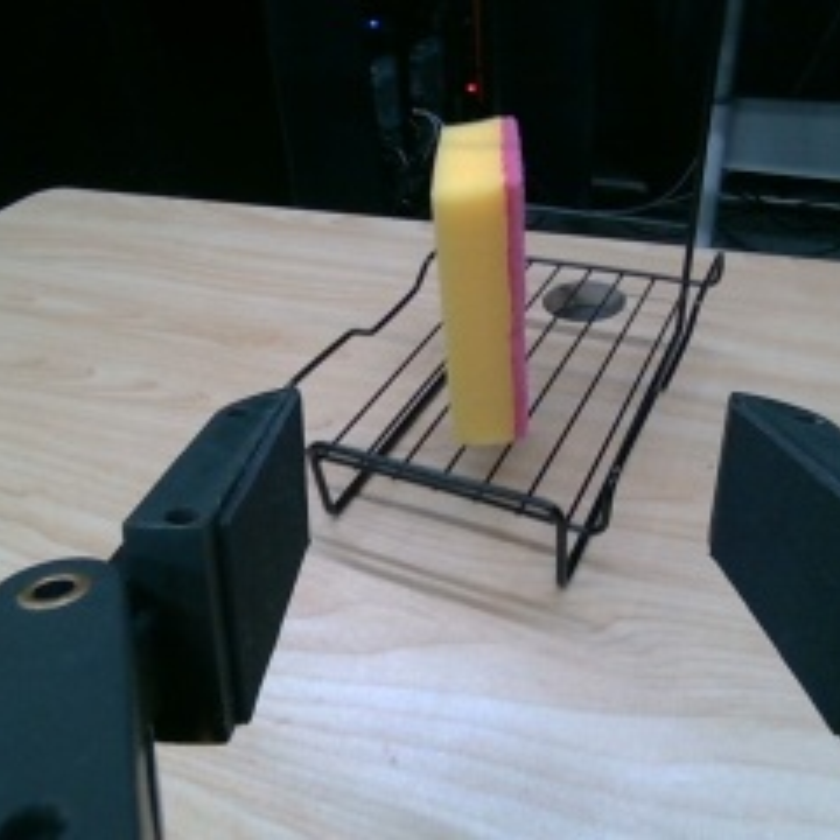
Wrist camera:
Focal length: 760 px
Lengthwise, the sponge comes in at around 4.8 inches.
